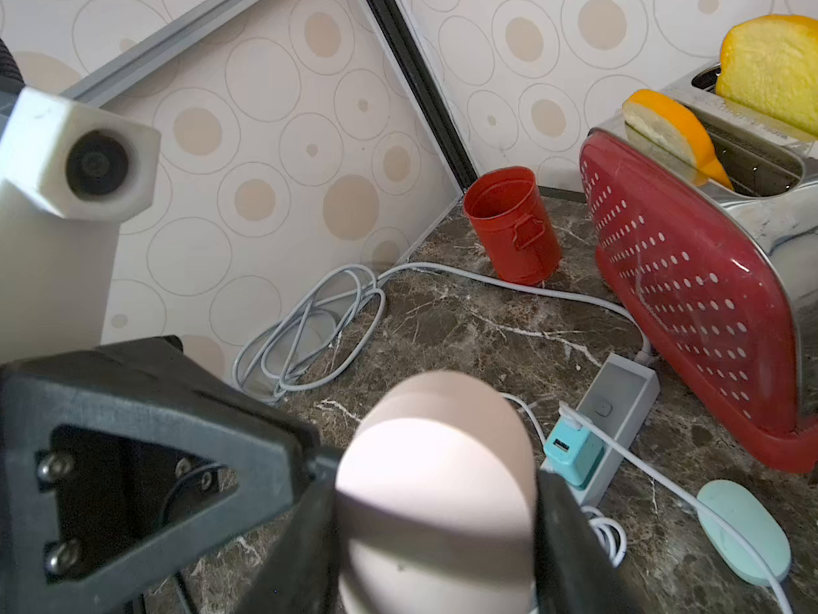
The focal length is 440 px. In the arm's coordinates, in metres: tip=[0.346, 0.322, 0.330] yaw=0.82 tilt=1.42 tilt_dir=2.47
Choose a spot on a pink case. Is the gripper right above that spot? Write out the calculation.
Pink case: at (434, 506)
Where the gripper would land: (438, 501)
Offset right in the image ~ 0.005 m
Offset up in the image ~ -0.007 m
Image right, in the arm's axes = (cos(yaw), sin(yaw)) = (cos(0.82), sin(0.82)) = (0.682, 0.731)
Image up, in the arm's axes = (-sin(yaw), cos(yaw)) = (-0.731, 0.682)
Move = offset right * image right + offset up * image up = 0.005 * (0.682, 0.731) + (-0.007) * (-0.731, 0.682) = (0.009, -0.001) m
Target = tip + move = (0.346, 0.322) + (0.009, -0.001) = (0.355, 0.321) m
Length of the move = sqrt(0.009**2 + (-0.001)**2) = 0.009 m
Lined up (within 0.02 m)? 0.009 < 0.02, so yes
